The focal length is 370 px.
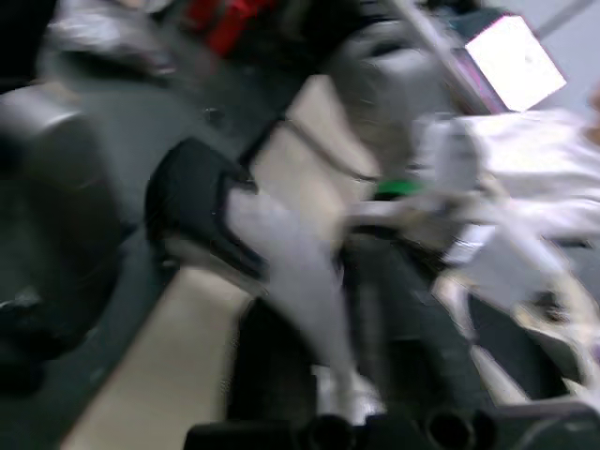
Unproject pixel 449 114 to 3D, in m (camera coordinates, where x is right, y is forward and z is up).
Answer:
(0.091, 0.225, 0.070)

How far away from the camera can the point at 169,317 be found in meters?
0.178

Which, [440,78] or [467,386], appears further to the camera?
[440,78]

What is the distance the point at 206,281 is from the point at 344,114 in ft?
0.454

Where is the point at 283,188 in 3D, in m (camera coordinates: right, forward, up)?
(-0.014, 0.270, 0.029)

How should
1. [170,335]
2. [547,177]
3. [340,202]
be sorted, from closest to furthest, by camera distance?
[170,335] → [340,202] → [547,177]

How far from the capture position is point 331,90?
9.66 inches

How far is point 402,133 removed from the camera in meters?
0.216

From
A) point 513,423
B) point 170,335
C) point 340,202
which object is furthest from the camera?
point 340,202

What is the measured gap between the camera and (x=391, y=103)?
21.4cm

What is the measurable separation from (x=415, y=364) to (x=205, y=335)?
143mm

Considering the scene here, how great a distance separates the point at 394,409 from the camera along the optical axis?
64 mm

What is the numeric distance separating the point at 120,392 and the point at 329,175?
219 mm

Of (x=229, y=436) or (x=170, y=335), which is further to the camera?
(x=170, y=335)

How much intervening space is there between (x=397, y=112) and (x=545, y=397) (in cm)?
31.9

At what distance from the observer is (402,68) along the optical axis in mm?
211

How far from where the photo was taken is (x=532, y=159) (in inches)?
35.53

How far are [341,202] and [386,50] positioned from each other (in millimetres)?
121

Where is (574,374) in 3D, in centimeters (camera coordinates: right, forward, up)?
(26.5, 35.4, -14.3)

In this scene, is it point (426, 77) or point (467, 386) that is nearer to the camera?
point (467, 386)

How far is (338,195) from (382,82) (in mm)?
110

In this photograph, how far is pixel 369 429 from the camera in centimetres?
5.4

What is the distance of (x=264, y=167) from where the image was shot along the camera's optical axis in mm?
267
